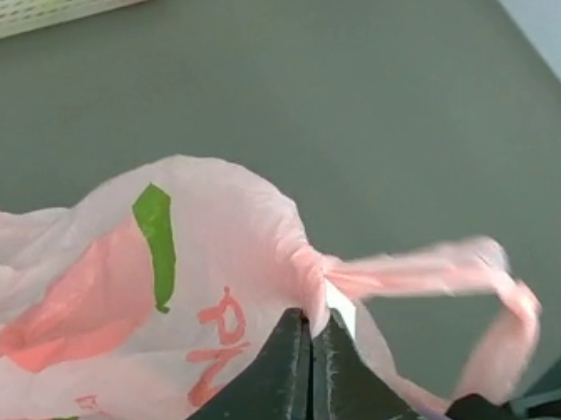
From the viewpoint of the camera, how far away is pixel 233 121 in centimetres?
55.7

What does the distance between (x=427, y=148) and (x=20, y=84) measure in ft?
1.18

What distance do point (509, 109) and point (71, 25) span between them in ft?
1.46

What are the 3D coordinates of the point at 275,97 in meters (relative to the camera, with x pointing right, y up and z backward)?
(-0.004, 0.099, -0.584)

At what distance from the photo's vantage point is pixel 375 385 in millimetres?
97

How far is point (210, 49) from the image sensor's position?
579 mm

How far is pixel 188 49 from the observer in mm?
570

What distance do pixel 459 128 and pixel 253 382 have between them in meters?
0.60

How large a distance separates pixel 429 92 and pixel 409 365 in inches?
11.18

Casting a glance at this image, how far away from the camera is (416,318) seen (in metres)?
0.54

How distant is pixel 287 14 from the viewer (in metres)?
0.63

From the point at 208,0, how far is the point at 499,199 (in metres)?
0.33

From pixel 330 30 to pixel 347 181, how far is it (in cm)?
16.5

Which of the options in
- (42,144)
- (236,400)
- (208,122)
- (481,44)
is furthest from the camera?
(481,44)

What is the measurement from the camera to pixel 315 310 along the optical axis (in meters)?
0.14

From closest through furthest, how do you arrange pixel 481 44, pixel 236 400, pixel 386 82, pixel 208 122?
pixel 236 400
pixel 208 122
pixel 386 82
pixel 481 44

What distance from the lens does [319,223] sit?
0.55 meters

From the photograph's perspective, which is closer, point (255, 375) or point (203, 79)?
point (255, 375)

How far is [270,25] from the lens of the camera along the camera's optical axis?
617 mm

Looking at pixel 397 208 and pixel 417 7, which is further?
pixel 417 7

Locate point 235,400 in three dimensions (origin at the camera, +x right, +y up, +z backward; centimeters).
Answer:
(-0.6, -2.7, -9.1)

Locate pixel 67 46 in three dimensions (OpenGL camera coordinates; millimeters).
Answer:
(-167, 129, -528)

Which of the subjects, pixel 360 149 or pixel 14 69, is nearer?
pixel 14 69
